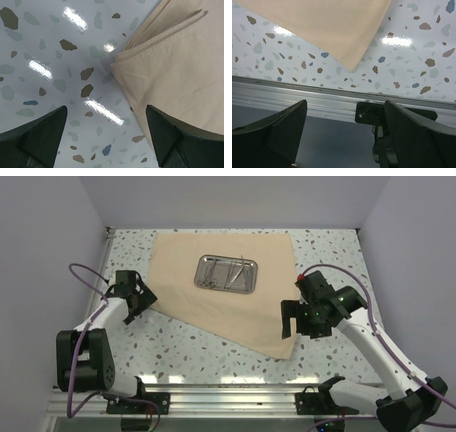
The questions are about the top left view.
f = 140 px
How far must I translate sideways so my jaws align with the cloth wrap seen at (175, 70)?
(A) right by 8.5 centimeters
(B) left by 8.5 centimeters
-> (A)
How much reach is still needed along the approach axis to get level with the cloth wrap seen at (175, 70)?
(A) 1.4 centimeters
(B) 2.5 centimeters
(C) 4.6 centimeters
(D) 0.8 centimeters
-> (C)
